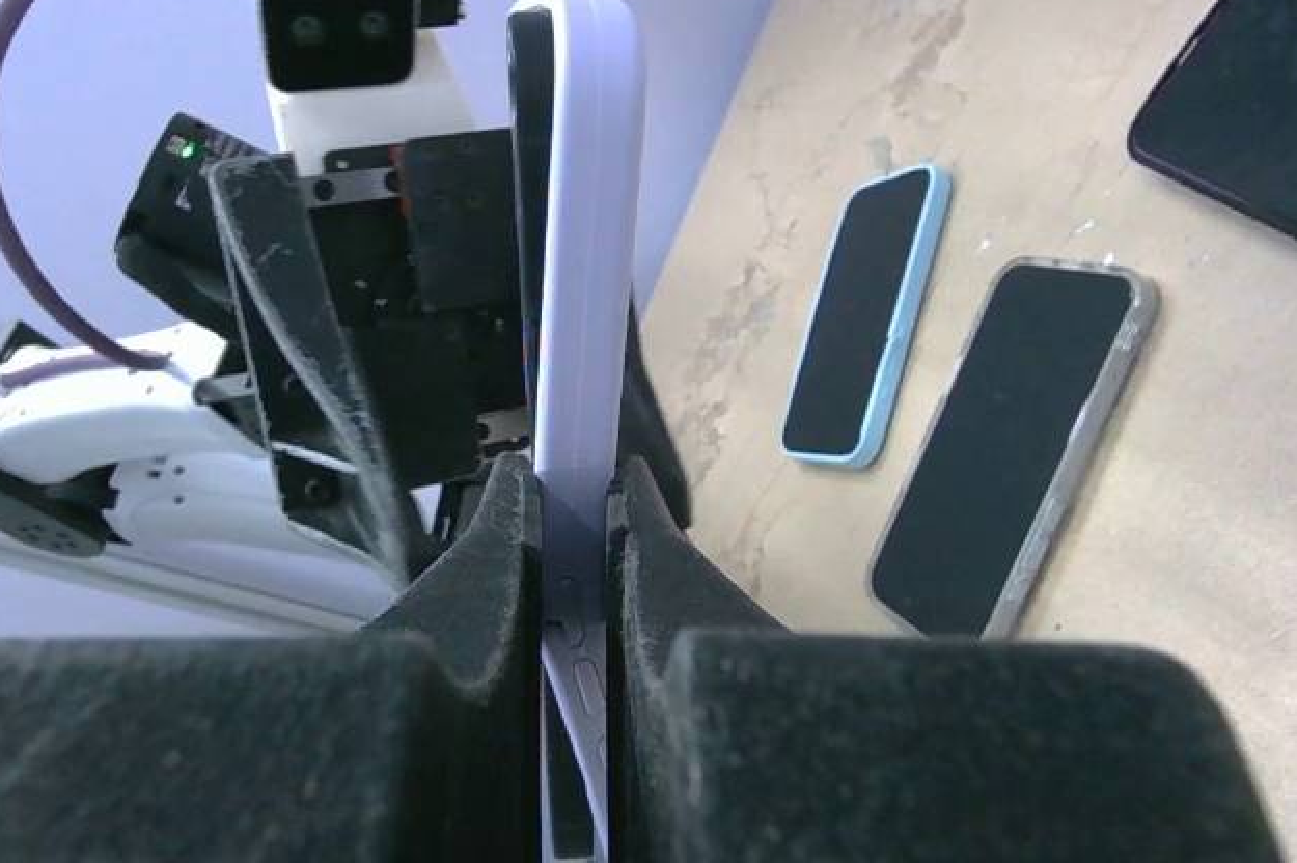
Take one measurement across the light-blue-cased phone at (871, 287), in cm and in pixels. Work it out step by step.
Physical size ≈ 15.1 cm
Edge pixels: (824, 462), (904, 168)
Size in pixels = sqrt((904 - 824)^2 + (462 - 168)^2) = 305 px
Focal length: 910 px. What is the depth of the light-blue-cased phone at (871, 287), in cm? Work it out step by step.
Depth = focal length * physical size / size in pixels = 910 * 15.1 / 305 = 45.1 cm
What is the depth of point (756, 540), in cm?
49.3
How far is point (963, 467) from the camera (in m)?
0.343
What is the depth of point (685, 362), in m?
0.672
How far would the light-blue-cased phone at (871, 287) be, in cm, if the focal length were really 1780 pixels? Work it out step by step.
Depth = focal length * physical size / size in pixels = 1780 * 15.1 / 305 = 88.1 cm
